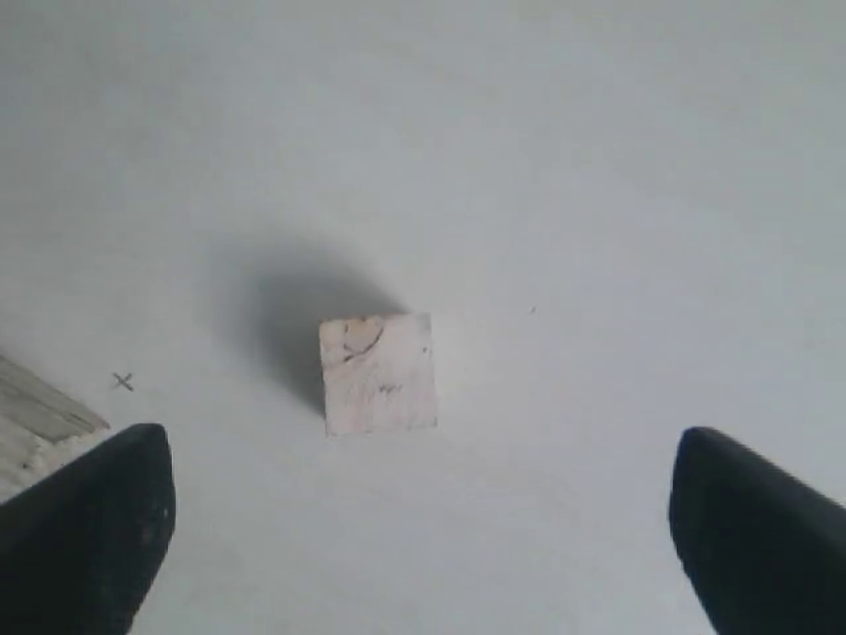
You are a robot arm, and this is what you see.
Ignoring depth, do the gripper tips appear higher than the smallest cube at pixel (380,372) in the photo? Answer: No.
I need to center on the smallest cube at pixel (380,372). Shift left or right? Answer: I'd say left.
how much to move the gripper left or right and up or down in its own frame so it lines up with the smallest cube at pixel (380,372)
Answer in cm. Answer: Move the gripper 1.3 cm to the left and 3.3 cm down.
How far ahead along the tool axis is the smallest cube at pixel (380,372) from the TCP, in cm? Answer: Something like 10.1 cm.
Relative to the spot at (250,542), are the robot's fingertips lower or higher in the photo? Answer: In the photo, the robot's fingertips appear higher than the spot at (250,542).
